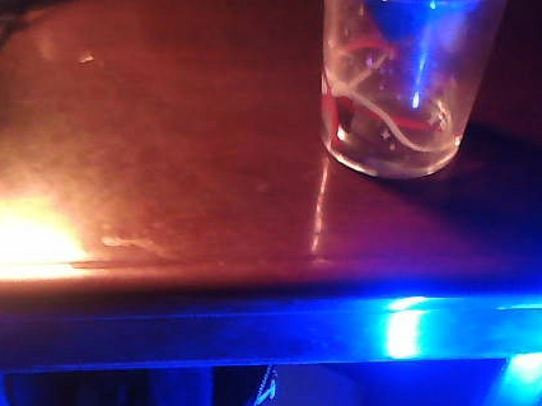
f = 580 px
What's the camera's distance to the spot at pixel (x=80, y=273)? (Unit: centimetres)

25

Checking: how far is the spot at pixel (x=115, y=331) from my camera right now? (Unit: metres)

0.25

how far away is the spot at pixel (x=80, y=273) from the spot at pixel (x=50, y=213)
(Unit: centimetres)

4

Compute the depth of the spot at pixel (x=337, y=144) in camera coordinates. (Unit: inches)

12

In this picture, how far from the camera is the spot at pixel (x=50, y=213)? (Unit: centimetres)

27

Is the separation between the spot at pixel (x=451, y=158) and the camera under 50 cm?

yes

